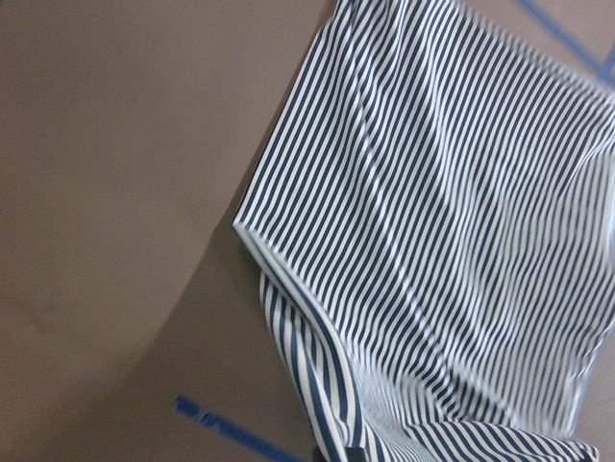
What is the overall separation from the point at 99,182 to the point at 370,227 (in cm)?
19.4

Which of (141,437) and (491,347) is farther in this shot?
(491,347)

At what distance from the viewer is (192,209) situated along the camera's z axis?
31.6cm

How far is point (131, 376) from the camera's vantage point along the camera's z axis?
0.310 meters

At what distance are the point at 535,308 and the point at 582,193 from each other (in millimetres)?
106

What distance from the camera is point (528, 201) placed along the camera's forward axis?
37.3 centimetres

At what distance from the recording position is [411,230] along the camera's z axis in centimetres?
34.8

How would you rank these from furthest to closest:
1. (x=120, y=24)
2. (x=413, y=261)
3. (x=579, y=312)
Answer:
(x=579, y=312)
(x=413, y=261)
(x=120, y=24)

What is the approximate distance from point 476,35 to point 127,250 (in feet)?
1.028

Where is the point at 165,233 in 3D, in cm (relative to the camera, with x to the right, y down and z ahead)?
(-9.9, 0.0, 31.2)

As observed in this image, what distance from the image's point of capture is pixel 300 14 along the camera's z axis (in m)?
0.327

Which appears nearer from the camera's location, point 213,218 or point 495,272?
point 213,218

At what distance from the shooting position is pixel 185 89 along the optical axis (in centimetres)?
31.2

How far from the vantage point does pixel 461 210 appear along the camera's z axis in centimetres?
35.7

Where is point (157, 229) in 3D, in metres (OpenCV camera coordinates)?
(-0.105, -0.003, 0.311)

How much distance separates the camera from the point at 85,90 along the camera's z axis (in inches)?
11.77

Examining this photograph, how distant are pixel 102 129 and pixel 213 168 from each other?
0.078 m

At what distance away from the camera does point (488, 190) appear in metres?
0.365

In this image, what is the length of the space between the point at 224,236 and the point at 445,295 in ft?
0.584

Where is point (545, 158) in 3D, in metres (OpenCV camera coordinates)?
(0.199, -0.063, 0.374)

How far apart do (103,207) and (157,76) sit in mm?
97

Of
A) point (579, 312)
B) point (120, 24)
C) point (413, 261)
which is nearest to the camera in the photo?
point (120, 24)

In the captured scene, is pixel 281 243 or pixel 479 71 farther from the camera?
pixel 479 71
